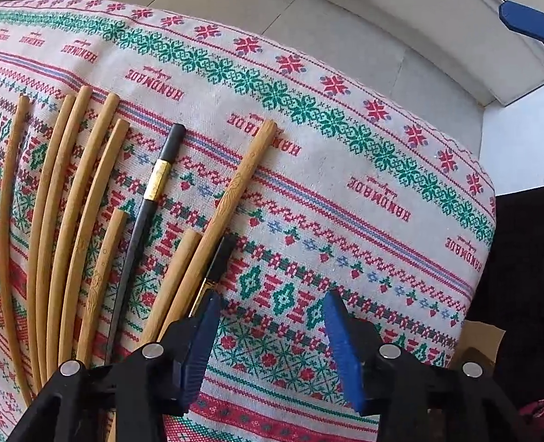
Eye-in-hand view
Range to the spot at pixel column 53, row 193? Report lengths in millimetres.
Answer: 111 mm
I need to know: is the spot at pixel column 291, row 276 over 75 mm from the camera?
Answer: yes
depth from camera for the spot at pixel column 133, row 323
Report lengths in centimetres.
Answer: 11.3 cm
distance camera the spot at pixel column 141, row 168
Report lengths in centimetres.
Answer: 12.0 cm
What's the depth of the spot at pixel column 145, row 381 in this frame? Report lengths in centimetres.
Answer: 6.1 cm
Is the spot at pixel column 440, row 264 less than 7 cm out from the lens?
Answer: no
